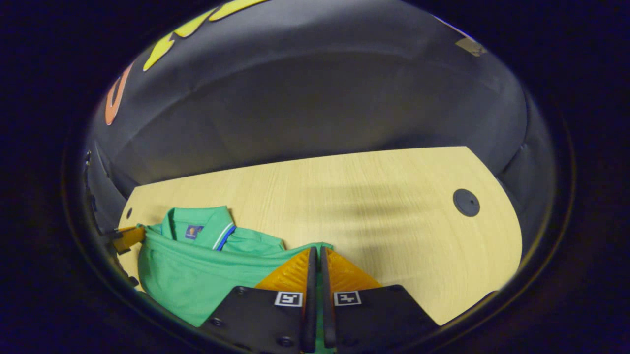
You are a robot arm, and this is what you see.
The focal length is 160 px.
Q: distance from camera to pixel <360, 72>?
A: 157 mm
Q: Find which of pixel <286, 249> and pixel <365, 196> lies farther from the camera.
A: pixel <365, 196>
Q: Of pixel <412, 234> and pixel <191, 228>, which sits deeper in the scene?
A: pixel <191, 228>
